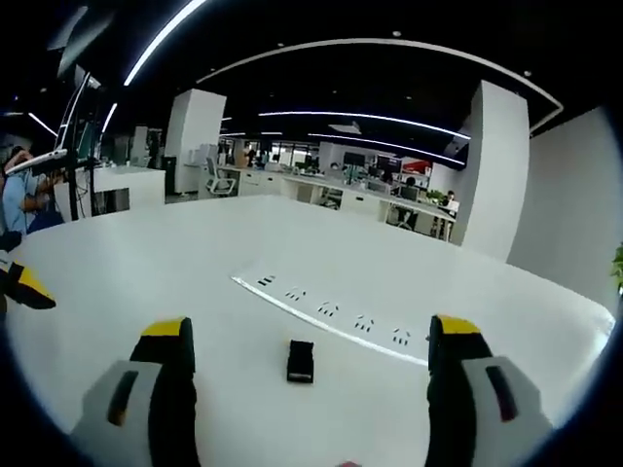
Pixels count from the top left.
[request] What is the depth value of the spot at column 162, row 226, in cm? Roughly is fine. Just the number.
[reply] 36
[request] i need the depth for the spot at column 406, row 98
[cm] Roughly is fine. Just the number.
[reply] 282
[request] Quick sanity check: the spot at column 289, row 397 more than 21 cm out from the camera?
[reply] no
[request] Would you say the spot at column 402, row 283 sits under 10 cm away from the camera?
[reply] no
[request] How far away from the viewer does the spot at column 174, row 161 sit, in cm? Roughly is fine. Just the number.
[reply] 363
